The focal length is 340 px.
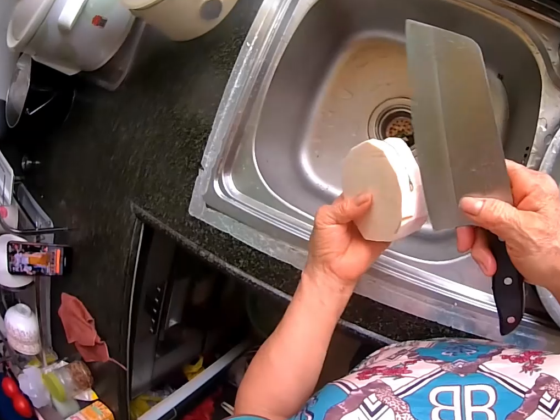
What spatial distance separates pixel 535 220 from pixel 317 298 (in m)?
0.214

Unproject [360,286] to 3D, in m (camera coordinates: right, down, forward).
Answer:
(0.094, 0.095, 0.398)

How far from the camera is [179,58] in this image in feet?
1.587

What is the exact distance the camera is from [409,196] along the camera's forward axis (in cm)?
25.0

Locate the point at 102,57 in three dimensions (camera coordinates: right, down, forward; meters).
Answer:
(-0.371, -0.276, 0.553)

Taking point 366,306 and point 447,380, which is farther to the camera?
point 366,306

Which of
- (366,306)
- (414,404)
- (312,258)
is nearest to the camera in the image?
(414,404)

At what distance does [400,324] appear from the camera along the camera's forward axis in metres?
0.385

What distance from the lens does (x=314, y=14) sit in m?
0.425

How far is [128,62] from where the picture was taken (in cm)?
53.6

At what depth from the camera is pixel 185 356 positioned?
103.6 centimetres

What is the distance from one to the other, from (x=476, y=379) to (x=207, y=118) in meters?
0.449

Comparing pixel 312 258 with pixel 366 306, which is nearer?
pixel 312 258

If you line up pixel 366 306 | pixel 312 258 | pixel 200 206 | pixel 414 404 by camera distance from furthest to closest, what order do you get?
pixel 200 206 > pixel 366 306 > pixel 312 258 > pixel 414 404

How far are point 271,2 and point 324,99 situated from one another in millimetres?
210

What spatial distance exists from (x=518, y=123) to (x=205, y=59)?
508 mm

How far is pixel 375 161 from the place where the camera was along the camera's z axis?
26.4 cm

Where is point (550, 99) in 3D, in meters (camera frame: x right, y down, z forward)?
(0.328, -0.131, 0.299)

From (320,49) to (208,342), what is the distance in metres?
1.012

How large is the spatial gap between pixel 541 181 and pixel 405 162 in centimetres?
10.9

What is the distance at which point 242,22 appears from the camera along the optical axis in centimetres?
43.6

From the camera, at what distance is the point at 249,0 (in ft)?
1.408

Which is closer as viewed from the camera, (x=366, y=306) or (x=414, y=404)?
(x=414, y=404)
